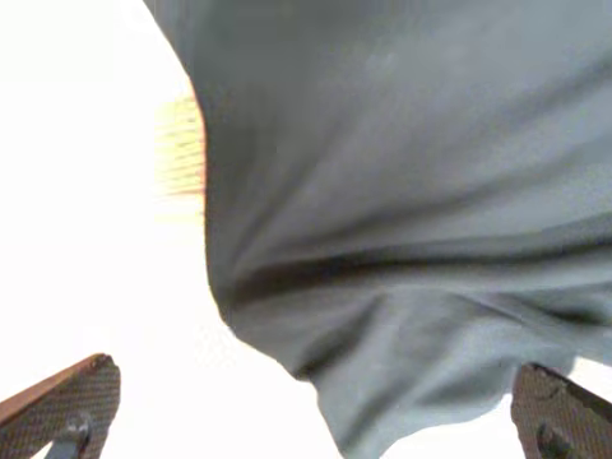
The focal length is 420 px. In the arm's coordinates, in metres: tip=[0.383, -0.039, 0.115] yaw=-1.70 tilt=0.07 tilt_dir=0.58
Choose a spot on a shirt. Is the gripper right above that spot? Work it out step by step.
Shirt: at (458, 191)
Where the gripper would land: (328, 204)
Error right in the image ≈ 0.061 m
Error up in the image ≈ 0.008 m
Image right, in the arm's axes = (cos(yaw), sin(yaw)) = (cos(-1.70), sin(-1.70)) = (-0.129, -0.992)
Image up, in the arm's axes = (-sin(yaw), cos(yaw)) = (0.992, -0.129)
Move = error right × image right + error up × image up = 0.061 × (-0.129, -0.992) + 0.008 × (0.992, -0.129) = (0.000, -0.062) m
Target = tip + move = (0.383, -0.039) + (0.000, -0.062) = (0.383, -0.101) m
Distance to move = √(0.000² + (-0.062)²) = 0.062 m
Lined up (within 0.02 m)? 0.062 ≥ 0.02, so no
